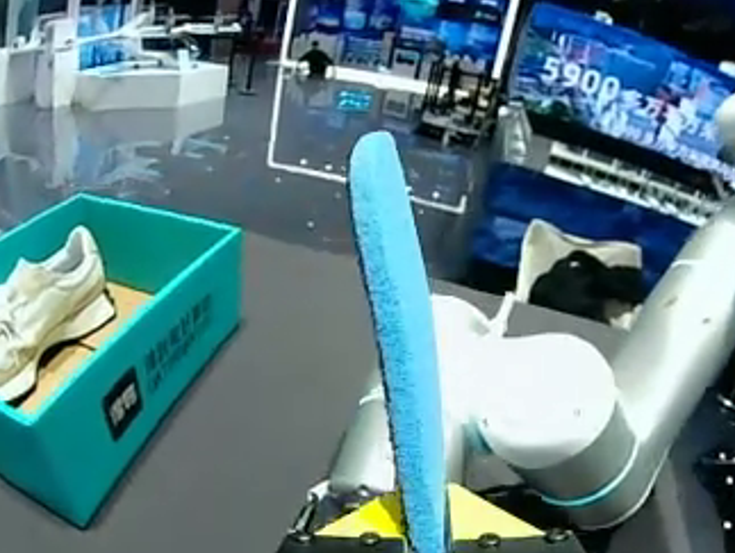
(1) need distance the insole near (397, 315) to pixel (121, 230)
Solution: Straight line: 66.9 cm.
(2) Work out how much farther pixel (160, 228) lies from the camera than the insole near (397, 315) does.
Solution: 53.6 cm farther.
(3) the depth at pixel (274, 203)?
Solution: 346.9 cm or so.
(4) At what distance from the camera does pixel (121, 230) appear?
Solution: It's about 63.8 cm away.
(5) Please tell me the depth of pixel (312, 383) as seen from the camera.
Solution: Depth: 58.0 cm.
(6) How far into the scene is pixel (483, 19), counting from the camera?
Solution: Pixel (483, 19) sits about 515.5 cm away.
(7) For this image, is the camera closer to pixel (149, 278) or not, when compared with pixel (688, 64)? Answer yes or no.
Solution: yes
